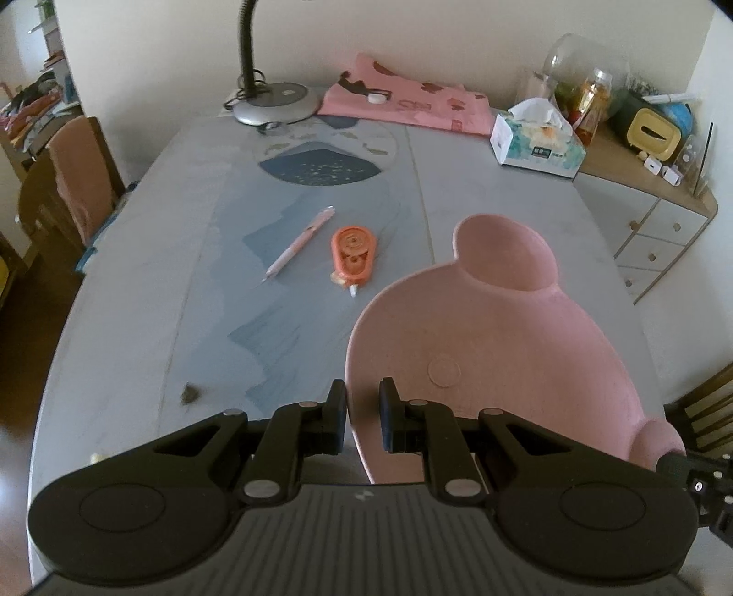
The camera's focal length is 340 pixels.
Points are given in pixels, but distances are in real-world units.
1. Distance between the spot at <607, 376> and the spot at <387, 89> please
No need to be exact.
28 inches
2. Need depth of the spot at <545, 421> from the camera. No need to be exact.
7 inches
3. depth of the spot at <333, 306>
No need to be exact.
14 inches
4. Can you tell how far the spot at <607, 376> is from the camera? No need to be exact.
6 inches
